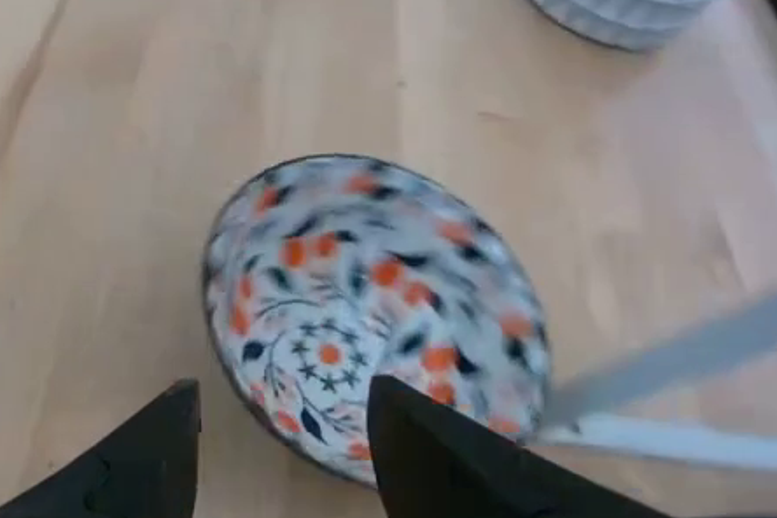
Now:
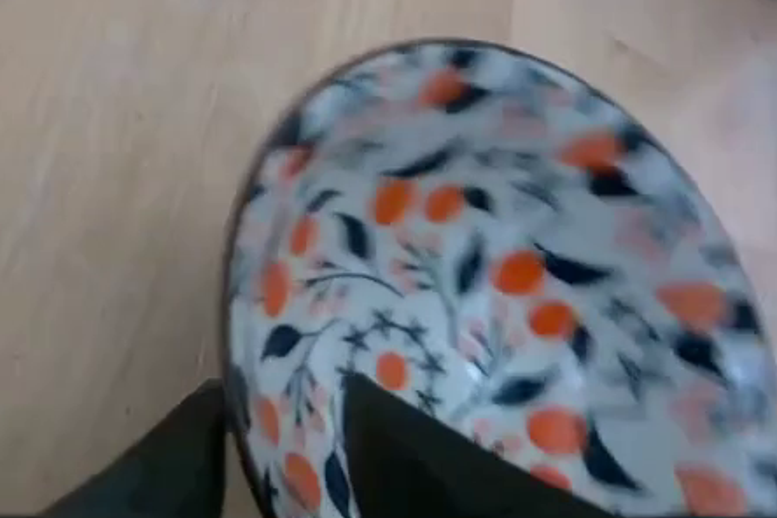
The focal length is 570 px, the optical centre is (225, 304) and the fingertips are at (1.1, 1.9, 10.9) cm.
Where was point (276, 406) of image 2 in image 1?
[260, 388]
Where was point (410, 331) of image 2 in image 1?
[334, 327]
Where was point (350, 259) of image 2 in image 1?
[281, 293]
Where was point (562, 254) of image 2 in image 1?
[405, 253]
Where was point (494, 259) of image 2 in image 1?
[369, 268]
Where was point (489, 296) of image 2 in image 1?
[375, 291]
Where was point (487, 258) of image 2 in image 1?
[365, 268]
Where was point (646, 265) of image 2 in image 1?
[450, 244]
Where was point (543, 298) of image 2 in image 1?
[406, 282]
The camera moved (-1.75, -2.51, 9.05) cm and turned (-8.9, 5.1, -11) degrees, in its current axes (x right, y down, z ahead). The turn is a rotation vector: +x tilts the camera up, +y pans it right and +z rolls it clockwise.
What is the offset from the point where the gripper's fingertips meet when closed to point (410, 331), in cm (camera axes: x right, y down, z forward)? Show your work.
Match in image 1: (334, 327)
Lens distortion: small
With the camera's turn undone = (334, 327) rotated by (8.9, -5.1, 11) degrees = (285, 254)
Disparity in x = 285 - 410 = -125 px
Pixels from centre = 285 - 225 = 60 px
Depth = (focal length * move right - pixels from centre * move ahead) / disparity = (570 * (-1.75) - 60 * 9.05) / (-125) = (-997.5 - 543) / (-125) = -1540.5 / (-125) = 12.3 cm
Right of the camera = (x - centre x) * depth / focal length = (410 - 225) * 12.3 / 570 = 4.0 cm
Down from the camera = (y - centre y) * depth / focal length = (331 - 304) * 12.3 / 570 = 0.6 cm
Offset = (right, down, depth) - fingertips = (4.0, 0.6, 12.3) - (1.1, 1.9, 10.9) = (2.9, -1.3, 1.4) cm
Between the fingers? no
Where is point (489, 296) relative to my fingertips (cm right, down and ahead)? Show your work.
Match in image 1: (375, 291)
Lens distortion: small
With the camera's turn undone = (375, 291) rotated by (8.9, -5.1, 11) degrees = (332, 227)
Disparity in x = 332 - 489 = -157 px
Pixels from centre = 332 - 225 = 107 px
Depth = (focal length * move right - pixels from centre * move ahead) / disparity = (570 * (-1.75) - 107 * 9.05) / (-157) = (-997.5 - 968.35) / (-157) = -1965.85 / (-157) = 12.5 cm
Right of the camera = (x - centre x) * depth / focal length = (489 - 225) * 12.5 / 570 = 5.8 cm
Down from the camera = (y - centre y) * depth / focal length = (296 - 304) * 12.5 / 570 = -0.2 cm
Offset = (right, down, depth) - fingertips = (5.8, -0.2, 12.5) - (1.1, 1.9, 10.9) = (4.7, -2.1, 1.6) cm
Between the fingers? no
